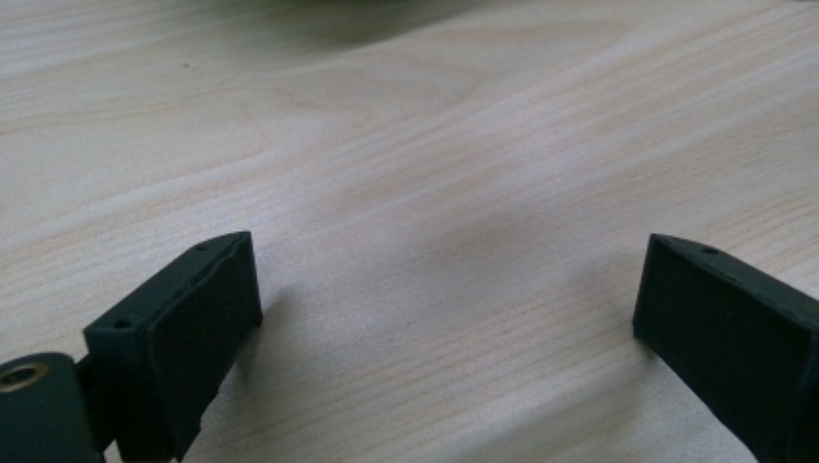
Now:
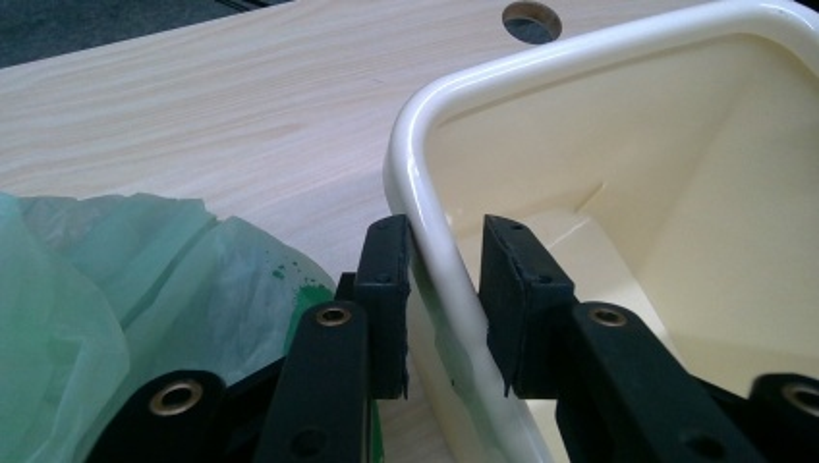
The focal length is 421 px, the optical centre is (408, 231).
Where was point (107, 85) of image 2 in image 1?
out of view
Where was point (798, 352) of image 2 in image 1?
out of view
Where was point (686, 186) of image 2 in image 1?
out of view
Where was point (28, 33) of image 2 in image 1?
out of view
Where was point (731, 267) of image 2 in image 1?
out of view
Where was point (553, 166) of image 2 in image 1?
out of view
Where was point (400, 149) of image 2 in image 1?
out of view
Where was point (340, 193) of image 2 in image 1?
out of view
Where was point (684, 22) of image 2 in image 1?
out of view
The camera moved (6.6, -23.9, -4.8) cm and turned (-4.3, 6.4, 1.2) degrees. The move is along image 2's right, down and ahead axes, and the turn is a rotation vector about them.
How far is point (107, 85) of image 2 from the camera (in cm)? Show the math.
Same point in image 1: out of view, so can't triangulate
Estimated depth ≈ 28.5 cm
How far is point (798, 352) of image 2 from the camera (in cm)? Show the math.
Same point in image 1: out of view, so can't triangulate
Estimated depth ≈ 17.6 cm
